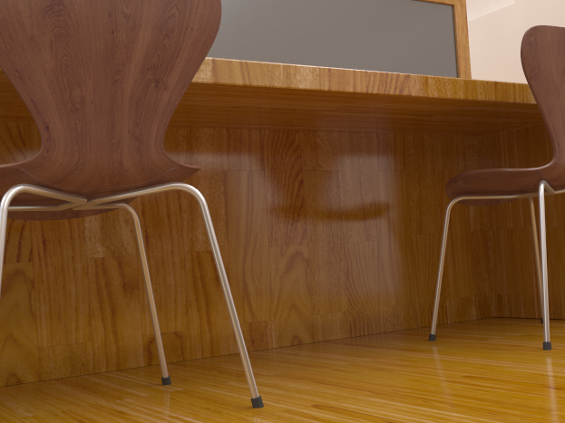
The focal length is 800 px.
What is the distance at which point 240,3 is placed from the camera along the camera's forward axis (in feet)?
6.95

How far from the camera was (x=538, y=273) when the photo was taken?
2141 millimetres

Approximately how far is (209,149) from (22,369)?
26.3 inches

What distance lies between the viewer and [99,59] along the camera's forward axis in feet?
3.84

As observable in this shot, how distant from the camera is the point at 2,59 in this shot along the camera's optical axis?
1.11 m

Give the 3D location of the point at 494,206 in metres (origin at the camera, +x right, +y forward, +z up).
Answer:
(0.64, 2.42, 0.01)

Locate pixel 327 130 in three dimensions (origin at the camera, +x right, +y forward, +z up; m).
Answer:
(0.12, 2.15, 0.21)

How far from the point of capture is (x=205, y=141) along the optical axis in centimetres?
198

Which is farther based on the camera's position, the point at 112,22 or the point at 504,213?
the point at 504,213

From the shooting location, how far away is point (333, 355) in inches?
71.0

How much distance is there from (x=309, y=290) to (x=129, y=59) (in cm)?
104

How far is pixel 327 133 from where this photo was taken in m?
2.17

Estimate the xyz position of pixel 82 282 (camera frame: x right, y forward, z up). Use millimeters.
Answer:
(-444, 1793, -157)

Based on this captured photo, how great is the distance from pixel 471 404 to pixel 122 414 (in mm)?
541

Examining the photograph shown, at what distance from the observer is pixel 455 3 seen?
8.21ft

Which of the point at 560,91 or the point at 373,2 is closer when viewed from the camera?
the point at 560,91

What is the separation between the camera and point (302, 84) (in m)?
1.60

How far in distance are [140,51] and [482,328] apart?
1.33 m

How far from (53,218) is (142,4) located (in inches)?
18.0

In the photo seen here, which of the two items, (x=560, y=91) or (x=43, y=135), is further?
(x=560, y=91)

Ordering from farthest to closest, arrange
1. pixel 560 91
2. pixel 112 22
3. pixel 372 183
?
pixel 372 183
pixel 560 91
pixel 112 22

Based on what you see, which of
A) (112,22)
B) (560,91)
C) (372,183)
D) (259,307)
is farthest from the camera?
(372,183)

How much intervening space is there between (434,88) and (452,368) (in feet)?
2.08
